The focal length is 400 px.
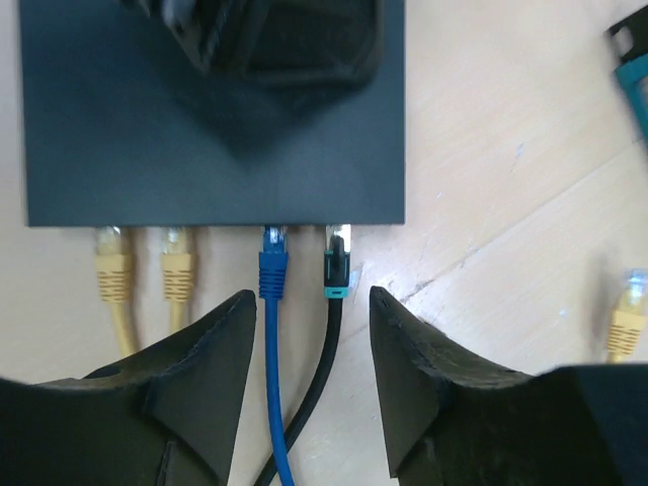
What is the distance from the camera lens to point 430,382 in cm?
6.4

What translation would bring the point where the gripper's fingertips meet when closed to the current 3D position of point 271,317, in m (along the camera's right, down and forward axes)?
(-0.019, 0.012, 0.029)

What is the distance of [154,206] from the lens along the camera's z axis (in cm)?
15.9

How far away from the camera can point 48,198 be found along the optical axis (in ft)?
0.508

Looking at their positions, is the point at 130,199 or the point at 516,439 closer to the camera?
the point at 516,439

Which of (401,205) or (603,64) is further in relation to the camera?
(603,64)

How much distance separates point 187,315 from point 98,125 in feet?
0.291

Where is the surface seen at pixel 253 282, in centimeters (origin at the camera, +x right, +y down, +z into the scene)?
(-3.4, 1.7, 18.9)

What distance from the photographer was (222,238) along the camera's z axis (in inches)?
7.31

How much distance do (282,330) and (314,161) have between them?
0.081 metres

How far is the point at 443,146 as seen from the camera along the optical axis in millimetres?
194

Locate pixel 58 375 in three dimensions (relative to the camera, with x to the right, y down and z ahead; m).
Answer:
(-0.123, 0.059, 0.182)

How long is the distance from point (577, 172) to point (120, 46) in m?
0.218

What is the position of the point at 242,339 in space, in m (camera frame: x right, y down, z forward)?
(-0.026, 0.029, 0.123)

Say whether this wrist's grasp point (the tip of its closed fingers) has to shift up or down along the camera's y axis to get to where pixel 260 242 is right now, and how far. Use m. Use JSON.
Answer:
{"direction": "up", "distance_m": 0.021}

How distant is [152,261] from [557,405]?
0.584ft

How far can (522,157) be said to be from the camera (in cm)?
19.9

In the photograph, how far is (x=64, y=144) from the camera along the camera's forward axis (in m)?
0.154

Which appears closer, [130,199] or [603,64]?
[130,199]

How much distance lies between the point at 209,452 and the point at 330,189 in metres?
0.108

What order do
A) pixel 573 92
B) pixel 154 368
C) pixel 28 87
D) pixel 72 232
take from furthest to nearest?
1. pixel 573 92
2. pixel 72 232
3. pixel 28 87
4. pixel 154 368

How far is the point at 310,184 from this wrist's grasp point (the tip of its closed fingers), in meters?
0.047

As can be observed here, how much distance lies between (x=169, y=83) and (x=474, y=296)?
0.554ft

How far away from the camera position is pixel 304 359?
19.3cm

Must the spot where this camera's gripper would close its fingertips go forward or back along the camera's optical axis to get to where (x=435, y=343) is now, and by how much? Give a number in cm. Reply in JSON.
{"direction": "back", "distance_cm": 5.8}

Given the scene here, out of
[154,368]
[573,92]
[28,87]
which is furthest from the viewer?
[573,92]

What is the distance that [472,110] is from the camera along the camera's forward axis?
195 millimetres
